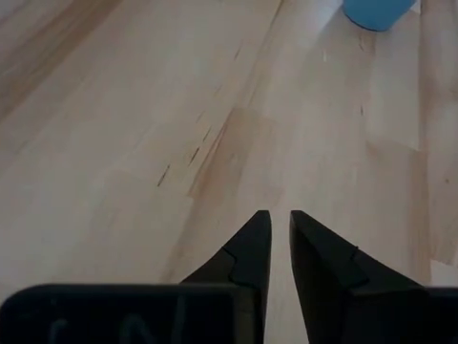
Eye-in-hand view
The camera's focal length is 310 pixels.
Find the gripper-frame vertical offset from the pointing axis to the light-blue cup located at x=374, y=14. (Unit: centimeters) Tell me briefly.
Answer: Move 9.7cm up.
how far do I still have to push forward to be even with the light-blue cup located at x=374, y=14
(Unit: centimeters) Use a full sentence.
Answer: The gripper's remaining advance to be level with the light-blue cup located at x=374, y=14 is 21.2cm.
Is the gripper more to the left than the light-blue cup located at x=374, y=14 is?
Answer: Yes.
